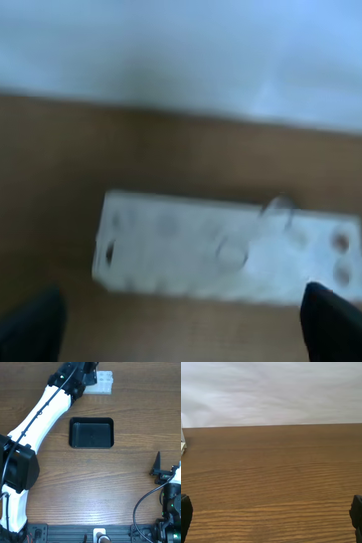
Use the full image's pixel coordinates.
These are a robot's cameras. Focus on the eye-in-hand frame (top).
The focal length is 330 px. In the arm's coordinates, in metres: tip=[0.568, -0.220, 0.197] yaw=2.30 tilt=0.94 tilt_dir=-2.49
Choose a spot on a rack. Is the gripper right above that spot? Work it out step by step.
Rack: pixel (167, 263)
Where the gripper would land: (156, 330)
Offset right in the image ≈ 0.001 m
Offset up in the image ≈ 0.038 m
Image right, in the arm's axes = (cos(yaw), sin(yaw)) = (cos(2.30), sin(2.30)) = (-0.666, 0.746)
Image up, in the arm's axes = (-sin(yaw), cos(yaw)) = (-0.746, -0.666)
Move = offset right × image right + offset up × image up = 0.001 × (-0.666, 0.746) + 0.038 × (-0.746, -0.666) = (-0.029, -0.025) m
Goal = tip + move = (0.568, -0.220) + (-0.029, -0.025) = (0.539, -0.245) m
Distance to move = √((-0.029)² + (-0.025)²) = 0.038 m
Lined up (within 0.02 m)? 0.038 ≥ 0.02, so no
